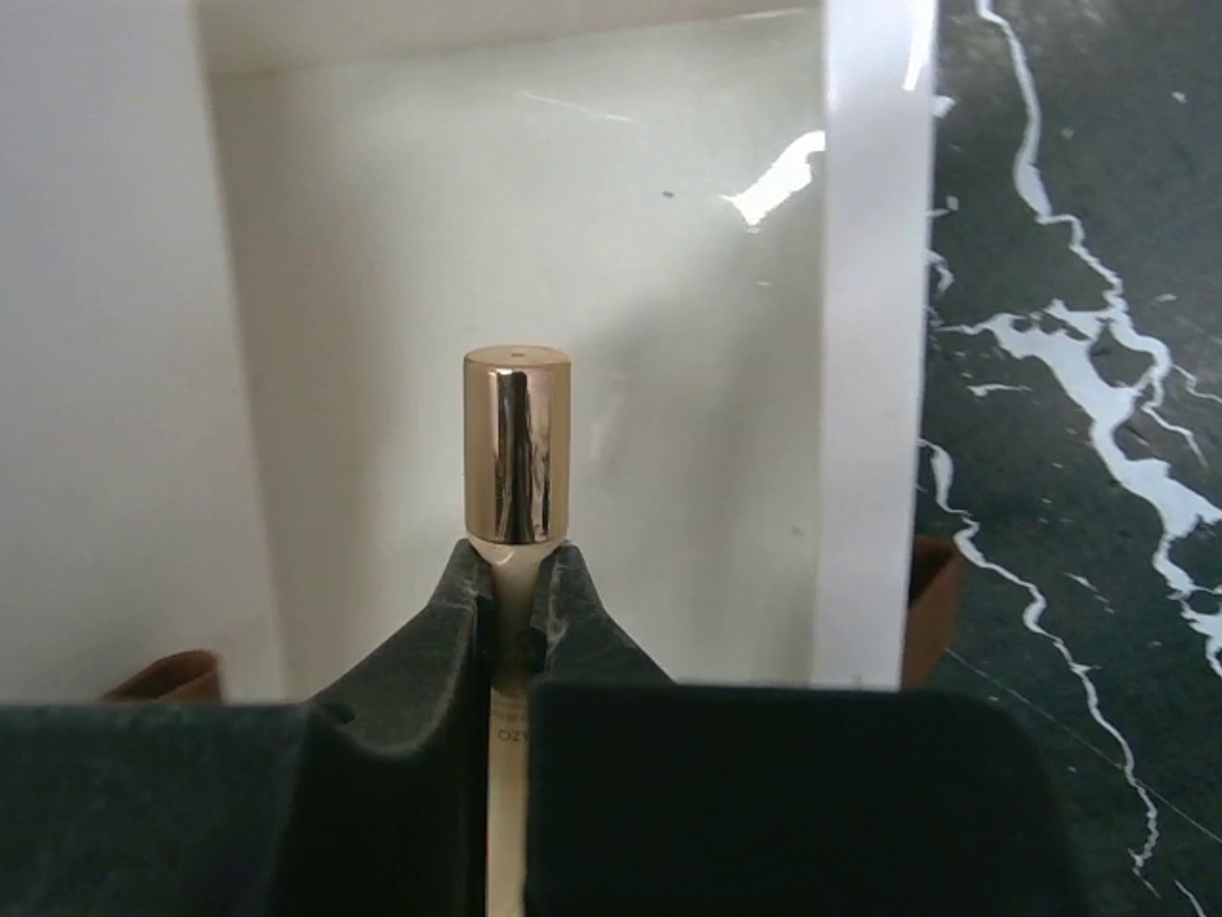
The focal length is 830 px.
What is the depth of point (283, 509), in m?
0.253
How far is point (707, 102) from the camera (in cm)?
18.2
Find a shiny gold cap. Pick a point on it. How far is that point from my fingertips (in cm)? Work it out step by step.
Where the fingertips would meet: pixel (522, 565), depth: about 14.9 cm
Shiny gold cap: pixel (516, 447), depth: about 11.9 cm
Ahead = object depth - fingertip depth = 11.9 - 14.9 = -3.0 cm
Right of the fingertips: about 0.1 cm
Down from the fingertips: about -2.0 cm
Total distance = sqrt(ahead^2 + right^2 + down^2) = sqrt((-3.0)^2 + 0.1^2 + (-2.0)^2) = 3.6 cm
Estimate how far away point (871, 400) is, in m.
0.121
